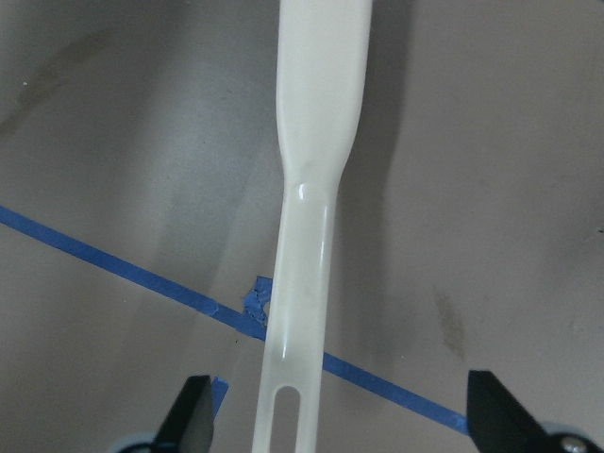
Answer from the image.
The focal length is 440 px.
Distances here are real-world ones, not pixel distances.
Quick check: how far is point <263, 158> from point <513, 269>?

Around 14.8 centimetres.

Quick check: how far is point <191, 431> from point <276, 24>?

Around 19.8 centimetres.

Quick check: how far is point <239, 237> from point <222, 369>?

Around 7.9 centimetres.

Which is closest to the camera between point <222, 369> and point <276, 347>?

Point <276, 347>.

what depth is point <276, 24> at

23.2 centimetres, roughly.

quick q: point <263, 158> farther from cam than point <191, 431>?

yes

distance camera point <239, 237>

Roughly 24.7 centimetres from the viewpoint.

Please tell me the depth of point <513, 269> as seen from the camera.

About 23.5 centimetres.

